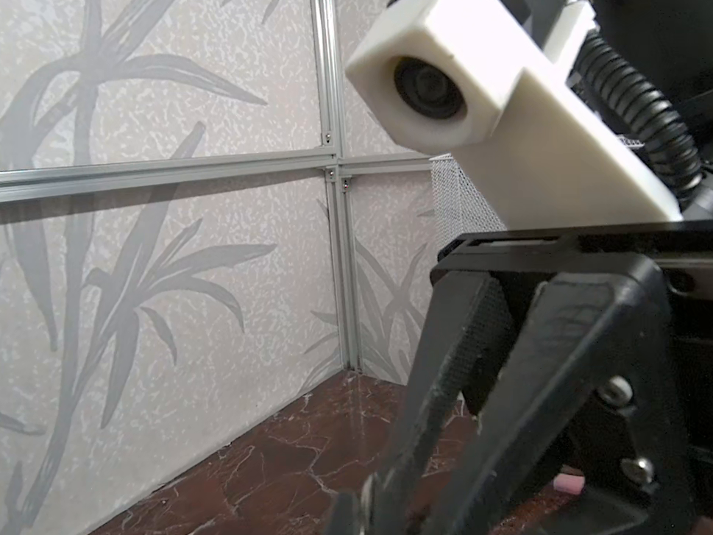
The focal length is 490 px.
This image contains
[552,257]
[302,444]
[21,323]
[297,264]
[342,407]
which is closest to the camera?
[552,257]

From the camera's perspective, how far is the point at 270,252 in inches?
33.86

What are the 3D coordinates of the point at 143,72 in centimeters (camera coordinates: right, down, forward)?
(-28.5, -24.6, 65.8)

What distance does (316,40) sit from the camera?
0.899 m

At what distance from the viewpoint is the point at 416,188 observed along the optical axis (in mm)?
870

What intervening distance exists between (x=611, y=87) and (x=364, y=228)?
2.681 feet

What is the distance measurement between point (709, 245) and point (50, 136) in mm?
652

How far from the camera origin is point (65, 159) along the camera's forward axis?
59.1 centimetres

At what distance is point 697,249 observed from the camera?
117 millimetres

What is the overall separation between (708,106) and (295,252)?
0.783 m

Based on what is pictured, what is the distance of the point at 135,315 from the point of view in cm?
67.7

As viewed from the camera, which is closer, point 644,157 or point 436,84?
point 436,84

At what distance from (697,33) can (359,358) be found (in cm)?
91.0

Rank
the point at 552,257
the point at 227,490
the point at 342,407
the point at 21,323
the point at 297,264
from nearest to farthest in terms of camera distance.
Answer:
the point at 552,257, the point at 21,323, the point at 227,490, the point at 342,407, the point at 297,264

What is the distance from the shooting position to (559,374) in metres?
0.108

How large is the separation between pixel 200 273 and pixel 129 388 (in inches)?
6.92

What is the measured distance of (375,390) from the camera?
87.4 cm

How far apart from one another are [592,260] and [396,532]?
7.8 cm

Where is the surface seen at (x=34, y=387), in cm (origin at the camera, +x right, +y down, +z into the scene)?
(-37.0, 12.7, 58.6)

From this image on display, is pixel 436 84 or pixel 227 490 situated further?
pixel 227 490

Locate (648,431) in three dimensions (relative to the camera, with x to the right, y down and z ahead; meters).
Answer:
(0.069, 0.036, 0.118)

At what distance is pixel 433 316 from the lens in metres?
0.148

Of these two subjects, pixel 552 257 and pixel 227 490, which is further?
pixel 227 490
